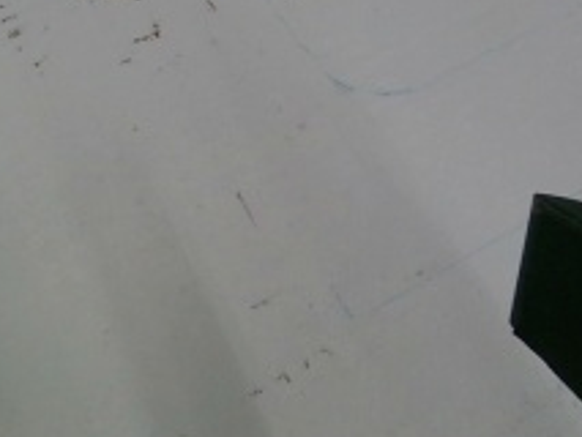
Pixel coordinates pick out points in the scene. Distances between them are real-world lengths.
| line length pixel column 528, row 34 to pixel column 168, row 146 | 17.6 centimeters |
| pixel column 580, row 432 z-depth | 22.5 centimeters |
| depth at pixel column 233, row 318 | 22.4 centimeters |
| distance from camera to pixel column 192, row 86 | 26.1 centimeters |
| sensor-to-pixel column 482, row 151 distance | 26.5 centimeters |
